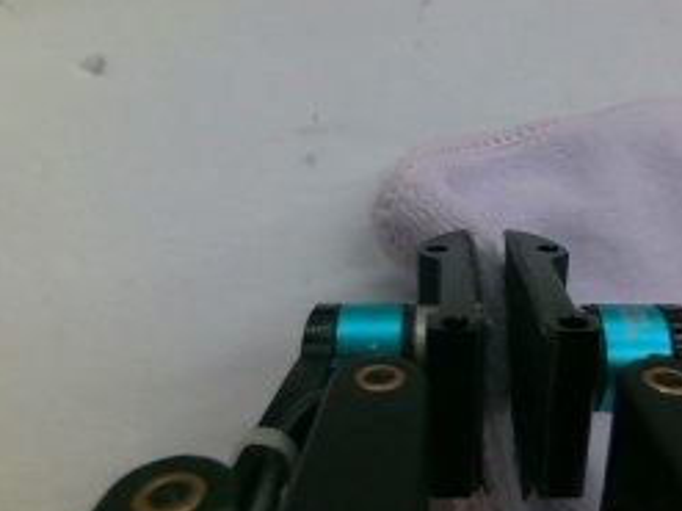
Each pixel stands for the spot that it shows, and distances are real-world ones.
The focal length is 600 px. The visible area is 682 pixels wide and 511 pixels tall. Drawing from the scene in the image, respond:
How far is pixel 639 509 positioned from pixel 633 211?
6.5cm

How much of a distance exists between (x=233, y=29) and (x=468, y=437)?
12.2cm

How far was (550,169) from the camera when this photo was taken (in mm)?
119

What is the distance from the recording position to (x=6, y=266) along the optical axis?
12.2cm

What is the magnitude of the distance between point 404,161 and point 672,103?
0.072m

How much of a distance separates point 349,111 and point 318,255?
1.57 inches

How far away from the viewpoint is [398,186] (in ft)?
0.367

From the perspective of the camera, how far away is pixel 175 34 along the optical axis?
15.6 cm

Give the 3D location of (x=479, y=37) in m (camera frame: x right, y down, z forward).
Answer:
(0.036, -0.057, 0.154)

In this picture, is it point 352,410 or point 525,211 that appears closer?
point 352,410

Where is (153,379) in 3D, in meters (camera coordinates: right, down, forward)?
(-0.032, 0.021, 0.109)

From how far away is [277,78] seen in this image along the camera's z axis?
0.147 metres

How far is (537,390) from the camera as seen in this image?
7.6cm

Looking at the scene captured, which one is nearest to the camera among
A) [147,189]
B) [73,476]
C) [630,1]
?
[73,476]

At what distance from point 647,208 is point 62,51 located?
13.9 cm

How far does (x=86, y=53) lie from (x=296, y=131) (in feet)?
0.185

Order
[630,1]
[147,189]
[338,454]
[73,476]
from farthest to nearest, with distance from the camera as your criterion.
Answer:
[630,1], [147,189], [73,476], [338,454]

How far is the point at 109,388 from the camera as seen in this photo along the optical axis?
0.109 meters

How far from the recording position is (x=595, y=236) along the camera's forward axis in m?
0.108

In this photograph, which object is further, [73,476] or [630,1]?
[630,1]

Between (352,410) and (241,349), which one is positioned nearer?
(352,410)

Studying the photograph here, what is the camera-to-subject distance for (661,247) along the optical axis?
10.6cm

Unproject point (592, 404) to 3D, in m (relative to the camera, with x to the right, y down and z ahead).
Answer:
(0.032, 0.019, 0.073)
